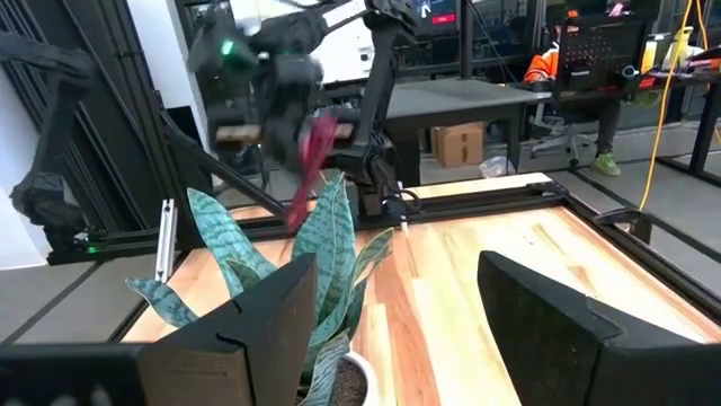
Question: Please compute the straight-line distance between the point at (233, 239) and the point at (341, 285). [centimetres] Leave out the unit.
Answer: 9.2

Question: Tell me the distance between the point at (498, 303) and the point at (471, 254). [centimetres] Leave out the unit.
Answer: 50.6

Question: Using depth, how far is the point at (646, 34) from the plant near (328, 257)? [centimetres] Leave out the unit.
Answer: 248.9

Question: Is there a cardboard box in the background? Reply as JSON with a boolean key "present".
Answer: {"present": true}

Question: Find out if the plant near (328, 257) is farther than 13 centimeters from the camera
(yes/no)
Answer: Yes.

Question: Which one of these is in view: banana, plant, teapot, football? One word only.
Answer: plant

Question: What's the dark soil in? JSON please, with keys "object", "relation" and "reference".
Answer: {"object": "dark soil", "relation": "in", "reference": "white pot"}

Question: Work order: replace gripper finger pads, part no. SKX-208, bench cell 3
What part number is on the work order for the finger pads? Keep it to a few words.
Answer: Part no. SKX-208

